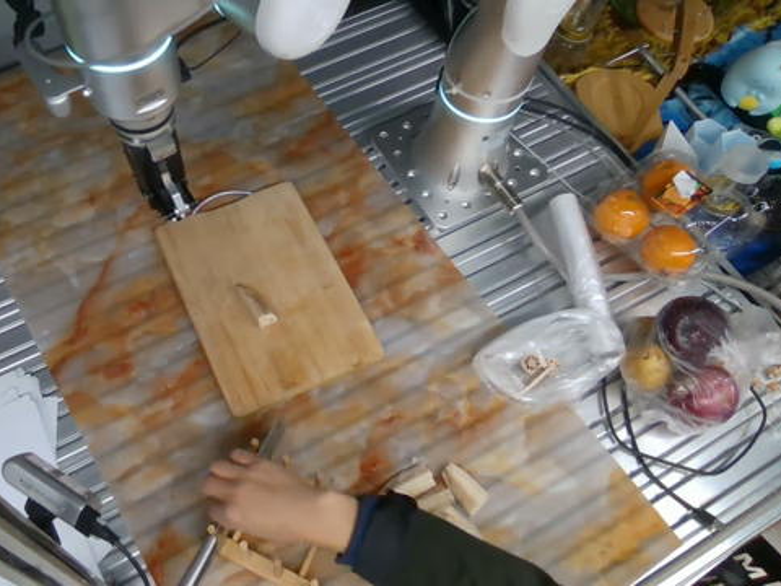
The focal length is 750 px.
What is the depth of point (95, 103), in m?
0.74
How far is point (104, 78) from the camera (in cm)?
70.1
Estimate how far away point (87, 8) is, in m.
0.62
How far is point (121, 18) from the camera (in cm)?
63.1
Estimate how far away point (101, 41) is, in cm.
64.8
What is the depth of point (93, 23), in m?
0.63
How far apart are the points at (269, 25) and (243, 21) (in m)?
0.03
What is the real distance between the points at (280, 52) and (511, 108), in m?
0.54
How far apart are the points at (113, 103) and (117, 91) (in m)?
0.02
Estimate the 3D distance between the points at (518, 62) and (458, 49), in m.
0.09
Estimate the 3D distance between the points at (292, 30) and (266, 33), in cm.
2.2
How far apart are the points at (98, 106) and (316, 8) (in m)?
0.25
